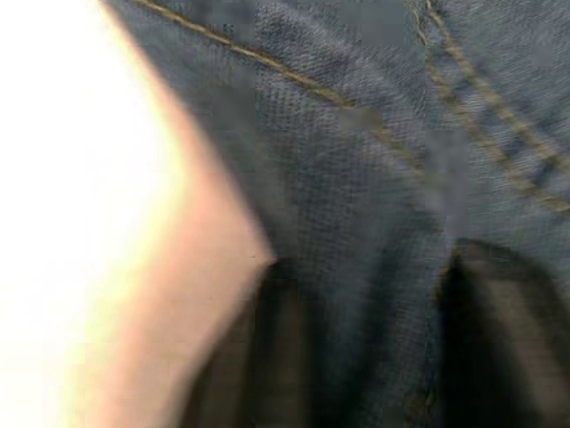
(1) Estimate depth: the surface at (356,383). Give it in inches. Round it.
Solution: I'd say 3 in.
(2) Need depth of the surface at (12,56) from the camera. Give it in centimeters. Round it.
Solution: Its depth is about 11 cm.
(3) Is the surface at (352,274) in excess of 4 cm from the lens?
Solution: Yes
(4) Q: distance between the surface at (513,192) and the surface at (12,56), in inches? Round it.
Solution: 4 in or so.
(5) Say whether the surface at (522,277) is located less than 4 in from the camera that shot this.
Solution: Yes
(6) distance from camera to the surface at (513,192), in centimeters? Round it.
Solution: Looks like 9 cm.
